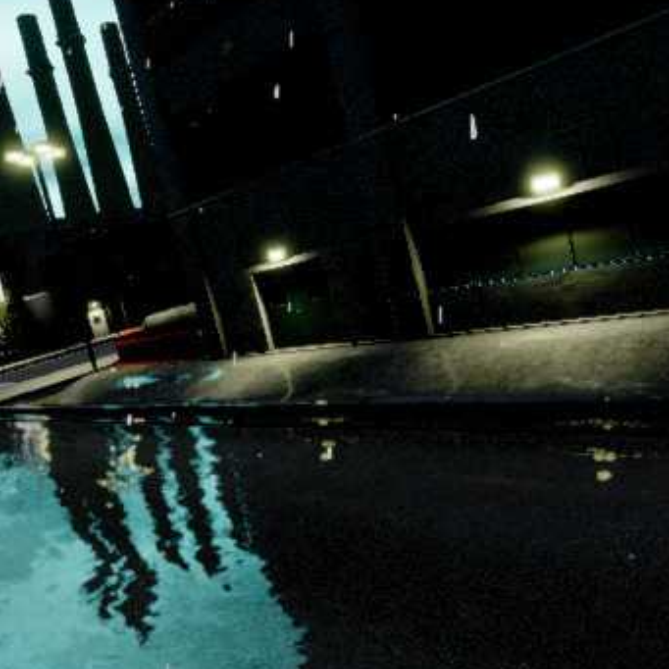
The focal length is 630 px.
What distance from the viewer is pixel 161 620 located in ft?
18.0

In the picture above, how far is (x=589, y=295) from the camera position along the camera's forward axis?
1304 centimetres

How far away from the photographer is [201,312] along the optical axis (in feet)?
68.7

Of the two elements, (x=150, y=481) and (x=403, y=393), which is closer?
(x=150, y=481)

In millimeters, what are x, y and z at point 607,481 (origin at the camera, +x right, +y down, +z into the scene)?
(2575, 1397, 6294)

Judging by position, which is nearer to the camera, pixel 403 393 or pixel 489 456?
pixel 489 456

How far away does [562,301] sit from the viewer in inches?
528

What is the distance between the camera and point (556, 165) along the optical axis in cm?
1277

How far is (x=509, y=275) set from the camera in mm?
14126

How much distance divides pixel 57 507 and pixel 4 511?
118 centimetres

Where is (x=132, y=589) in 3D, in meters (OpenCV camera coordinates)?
(-2.03, 2.54, 6.19)

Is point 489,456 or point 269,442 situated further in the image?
point 269,442

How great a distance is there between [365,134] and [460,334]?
17.2 ft

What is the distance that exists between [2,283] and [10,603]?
1867 inches

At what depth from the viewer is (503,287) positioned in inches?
557

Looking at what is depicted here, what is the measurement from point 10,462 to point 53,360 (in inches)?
1314

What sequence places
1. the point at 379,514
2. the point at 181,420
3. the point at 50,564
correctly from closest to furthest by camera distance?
1. the point at 379,514
2. the point at 50,564
3. the point at 181,420

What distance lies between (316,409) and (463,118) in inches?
285

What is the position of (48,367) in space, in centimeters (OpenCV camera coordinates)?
(-1798, 207, 3790)

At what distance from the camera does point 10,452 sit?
14.4 meters

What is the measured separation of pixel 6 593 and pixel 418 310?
10.9 m

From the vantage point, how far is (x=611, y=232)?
41.3 ft

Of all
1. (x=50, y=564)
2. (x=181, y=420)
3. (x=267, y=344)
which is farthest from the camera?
(x=267, y=344)
